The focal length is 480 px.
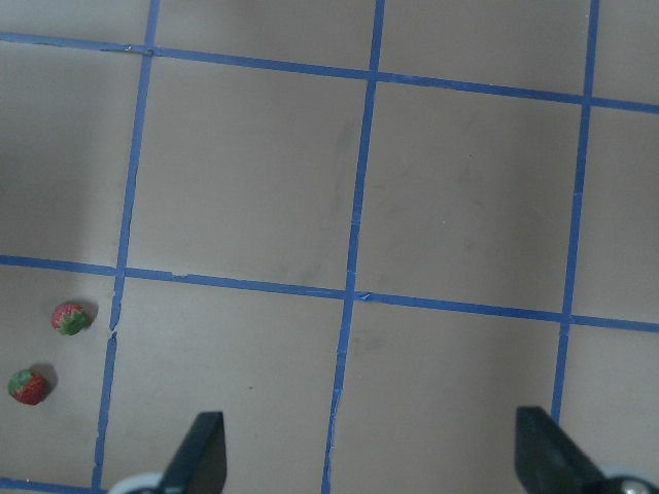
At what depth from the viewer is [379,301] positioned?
0.51m

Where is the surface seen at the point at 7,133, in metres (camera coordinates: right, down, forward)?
(-0.341, -0.122, 0.501)

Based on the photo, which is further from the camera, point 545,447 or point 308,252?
point 308,252

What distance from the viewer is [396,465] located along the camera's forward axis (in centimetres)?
51.1

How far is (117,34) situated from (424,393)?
50.2 centimetres

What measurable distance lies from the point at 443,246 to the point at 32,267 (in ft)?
1.43

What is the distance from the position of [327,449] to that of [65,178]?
0.40 metres

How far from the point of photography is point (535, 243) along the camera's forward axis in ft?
1.69

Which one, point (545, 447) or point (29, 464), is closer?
point (545, 447)

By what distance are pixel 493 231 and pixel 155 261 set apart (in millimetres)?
361

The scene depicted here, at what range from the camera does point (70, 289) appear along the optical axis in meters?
0.50

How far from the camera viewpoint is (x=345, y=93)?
50.9 cm

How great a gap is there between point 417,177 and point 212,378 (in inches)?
12.01

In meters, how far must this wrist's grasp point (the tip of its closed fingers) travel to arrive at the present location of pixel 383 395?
0.37

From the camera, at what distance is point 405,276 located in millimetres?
511

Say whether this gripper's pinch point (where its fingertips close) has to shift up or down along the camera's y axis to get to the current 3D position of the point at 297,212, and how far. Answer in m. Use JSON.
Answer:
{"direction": "up", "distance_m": 0.096}

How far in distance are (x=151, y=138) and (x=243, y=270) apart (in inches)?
6.67

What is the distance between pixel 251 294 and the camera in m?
0.51

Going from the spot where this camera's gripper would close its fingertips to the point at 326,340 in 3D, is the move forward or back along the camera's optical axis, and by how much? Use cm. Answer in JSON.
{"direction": "forward", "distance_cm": 34.9}

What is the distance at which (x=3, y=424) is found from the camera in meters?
0.50

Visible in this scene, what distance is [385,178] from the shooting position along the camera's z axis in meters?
0.51

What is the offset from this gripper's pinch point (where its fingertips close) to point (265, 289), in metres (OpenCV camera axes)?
(-0.082, -0.014, 0.347)

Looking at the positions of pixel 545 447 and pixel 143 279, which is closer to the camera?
pixel 545 447

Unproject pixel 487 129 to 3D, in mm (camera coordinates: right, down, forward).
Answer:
(168, -128, 513)

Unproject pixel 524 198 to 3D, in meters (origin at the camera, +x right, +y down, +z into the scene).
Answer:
(0.208, -0.054, 0.514)
